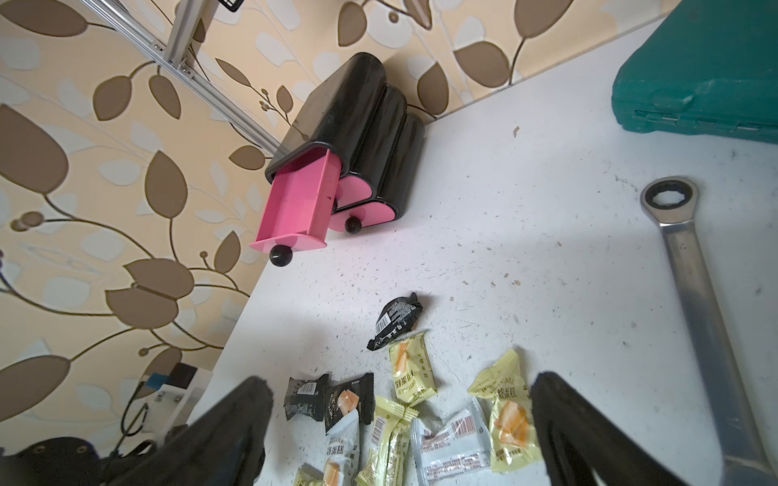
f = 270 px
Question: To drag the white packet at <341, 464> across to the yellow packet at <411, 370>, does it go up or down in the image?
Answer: up

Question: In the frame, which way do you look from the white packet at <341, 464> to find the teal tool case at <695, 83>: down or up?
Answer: up

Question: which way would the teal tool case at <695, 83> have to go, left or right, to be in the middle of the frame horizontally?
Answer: left

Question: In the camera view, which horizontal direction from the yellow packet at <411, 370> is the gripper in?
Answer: left

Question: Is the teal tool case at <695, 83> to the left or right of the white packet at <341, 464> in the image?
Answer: right

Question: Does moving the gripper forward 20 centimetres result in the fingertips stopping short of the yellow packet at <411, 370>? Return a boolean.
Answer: False

